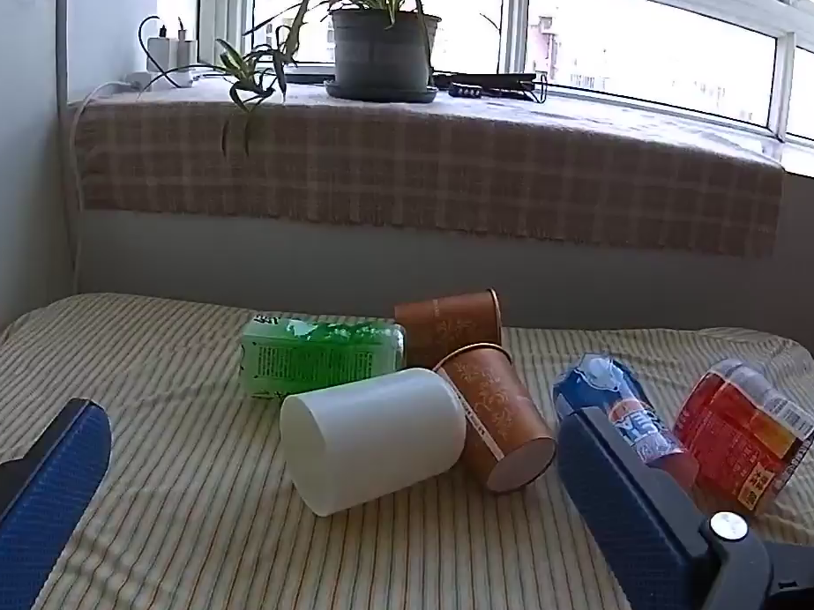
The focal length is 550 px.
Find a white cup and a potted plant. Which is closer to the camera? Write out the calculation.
White cup: at (358, 442), depth ≈ 27.4 cm
Potted plant: at (382, 36), depth ≈ 62.8 cm
Depths: 27.4 < 62.8
Answer: white cup
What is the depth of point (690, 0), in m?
1.100
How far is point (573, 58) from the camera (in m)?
1.233
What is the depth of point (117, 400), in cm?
38.2
